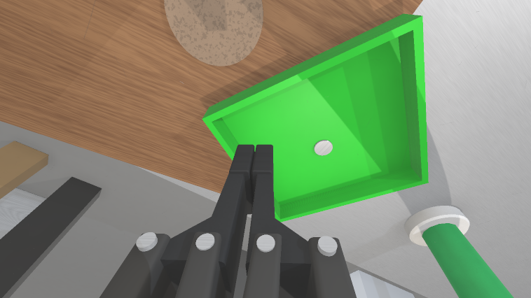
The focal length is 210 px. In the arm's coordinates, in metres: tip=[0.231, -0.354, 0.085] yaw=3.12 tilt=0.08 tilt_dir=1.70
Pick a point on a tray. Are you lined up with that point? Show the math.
Tray: pixel (342, 113)
Going straight down, the gripper lands at: (266, 77)
Offset right in the image ≈ 0.087 m
Offset up in the image ≈ -0.041 m
Image right, in the arm's axes = (cos(yaw), sin(yaw)) = (cos(3.12), sin(3.12)) = (-1.000, 0.022)
Image up, in the arm's axes = (-sin(yaw), cos(yaw)) = (-0.022, -1.000)
Move = offset right * image right + offset up * image up = 0.087 * (-1.000, 0.022) + (-0.041) * (-0.022, -1.000) = (-0.086, 0.043) m
Target = tip + move = (0.231, -0.354) + (-0.086, 0.043) = (0.145, -0.311) m
Length of the move = sqrt((-0.086)^2 + 0.043^2) = 0.096 m
Lined up (within 0.02 m)? 0.096 >= 0.02, so no
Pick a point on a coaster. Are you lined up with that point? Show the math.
Coaster: pixel (215, 22)
Going straight down, the gripper lands at: (266, 77)
Offset right in the image ≈ -0.045 m
Offset up in the image ≈ 0.051 m
Image right, in the arm's axes = (cos(yaw), sin(yaw)) = (cos(3.12), sin(3.12)) = (-1.000, 0.022)
Image up, in the arm's axes = (-sin(yaw), cos(yaw)) = (-0.022, -1.000)
Move = offset right * image right + offset up * image up = -0.045 * (-1.000, 0.022) + 0.051 * (-0.022, -1.000) = (0.044, -0.052) m
Target = tip + move = (0.231, -0.354) + (0.044, -0.052) = (0.275, -0.406) m
Length of the move = sqrt(0.044^2 + (-0.052)^2) = 0.068 m
Lined up (within 0.02 m)? 0.068 >= 0.02, so no
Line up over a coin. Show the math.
Coin: pixel (323, 147)
Going straight down, the gripper lands at: (266, 77)
Offset right in the image ≈ 0.072 m
Offset up in the image ≈ -0.088 m
Image right, in the arm's axes = (cos(yaw), sin(yaw)) = (cos(3.12), sin(3.12)) = (-1.000, 0.022)
Image up, in the arm's axes = (-sin(yaw), cos(yaw)) = (-0.022, -1.000)
Move = offset right * image right + offset up * image up = 0.072 * (-1.000, 0.022) + (-0.088) * (-0.022, -1.000) = (-0.070, 0.090) m
Target = tip + move = (0.231, -0.354) + (-0.070, 0.090) = (0.161, -0.264) m
Length of the move = sqrt((-0.070)^2 + 0.090^2) = 0.114 m
Already lined up (within 0.02 m)? 0.114 >= 0.02, so no
